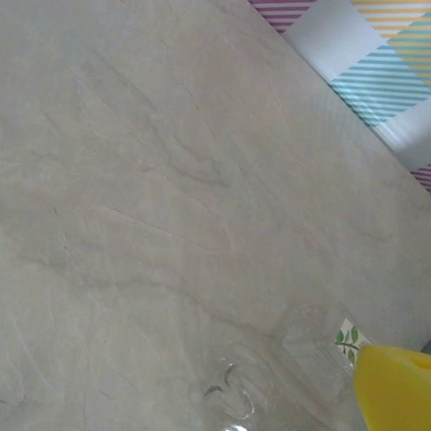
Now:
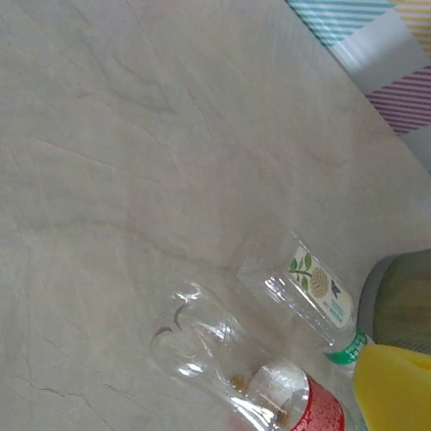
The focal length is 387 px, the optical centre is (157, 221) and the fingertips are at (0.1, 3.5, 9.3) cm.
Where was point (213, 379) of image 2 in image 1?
out of view
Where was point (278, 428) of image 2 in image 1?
out of view
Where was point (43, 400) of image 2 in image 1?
out of view
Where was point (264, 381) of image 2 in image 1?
out of view
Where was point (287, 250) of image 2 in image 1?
[333, 322]
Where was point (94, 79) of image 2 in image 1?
[157, 155]
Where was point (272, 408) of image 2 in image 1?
out of view
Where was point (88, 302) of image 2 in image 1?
[141, 359]
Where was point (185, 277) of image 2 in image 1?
[231, 341]
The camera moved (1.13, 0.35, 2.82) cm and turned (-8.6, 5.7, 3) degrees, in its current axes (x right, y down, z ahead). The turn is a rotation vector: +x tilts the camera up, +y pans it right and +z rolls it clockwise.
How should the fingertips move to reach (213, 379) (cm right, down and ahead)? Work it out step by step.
In image 1: out of view, so can't triangulate
Depth ~ 30.4 cm
Right of the camera ~ 4.4 cm
Down from the camera ~ 12.6 cm
Offset = (right, down, depth) - fingertips = (4.4, 12.6, 30.4) - (0.1, 3.5, 9.3) = (4.3, 9.1, 21.1) cm
Is that point where the fingertips would close? no
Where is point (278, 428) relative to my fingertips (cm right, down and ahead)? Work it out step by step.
In image 1: out of view, so can't triangulate
Depth ~ 26.8 cm
Right of the camera ~ 8.5 cm
Down from the camera ~ 14.5 cm
Offset = (right, down, depth) - fingertips = (8.5, 14.5, 26.8) - (0.1, 3.5, 9.3) = (8.4, 11.0, 17.5) cm
Is that point where the fingertips would close? no
